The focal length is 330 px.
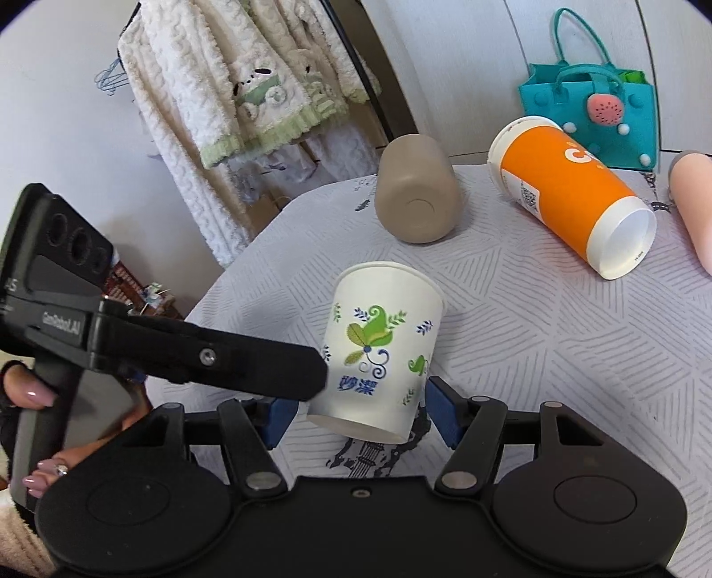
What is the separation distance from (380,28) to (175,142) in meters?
0.634

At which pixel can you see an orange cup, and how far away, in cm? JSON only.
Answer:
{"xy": [573, 195], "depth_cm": 17.4}

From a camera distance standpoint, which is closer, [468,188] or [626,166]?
[468,188]

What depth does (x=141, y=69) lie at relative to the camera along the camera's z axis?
0.582m

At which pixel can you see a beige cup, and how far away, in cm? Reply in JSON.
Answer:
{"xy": [415, 191], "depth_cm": 24.5}

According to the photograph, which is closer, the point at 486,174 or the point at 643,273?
the point at 643,273

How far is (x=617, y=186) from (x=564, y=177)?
40 millimetres

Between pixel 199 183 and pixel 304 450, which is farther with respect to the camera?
pixel 199 183

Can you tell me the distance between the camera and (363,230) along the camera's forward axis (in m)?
0.341

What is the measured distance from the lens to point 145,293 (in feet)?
3.443

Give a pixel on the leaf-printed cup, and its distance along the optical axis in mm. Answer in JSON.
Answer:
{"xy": [382, 351], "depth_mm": 134}

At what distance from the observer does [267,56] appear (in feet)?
1.765

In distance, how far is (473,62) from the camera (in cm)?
62.0

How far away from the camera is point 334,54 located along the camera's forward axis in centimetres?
67.8

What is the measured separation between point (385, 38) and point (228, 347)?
92.1cm

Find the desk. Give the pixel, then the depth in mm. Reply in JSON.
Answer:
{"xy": [557, 355], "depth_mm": 164}

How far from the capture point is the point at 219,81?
514 millimetres

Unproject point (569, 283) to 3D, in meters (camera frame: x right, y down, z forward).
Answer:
(0.143, -0.018, 0.194)

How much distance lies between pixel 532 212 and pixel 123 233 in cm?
140.6

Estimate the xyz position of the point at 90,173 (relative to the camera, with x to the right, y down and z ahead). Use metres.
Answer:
(-1.053, -0.534, 0.884)

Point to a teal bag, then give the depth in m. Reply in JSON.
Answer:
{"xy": [588, 111], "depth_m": 0.430}

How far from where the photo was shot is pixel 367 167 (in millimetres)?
1002
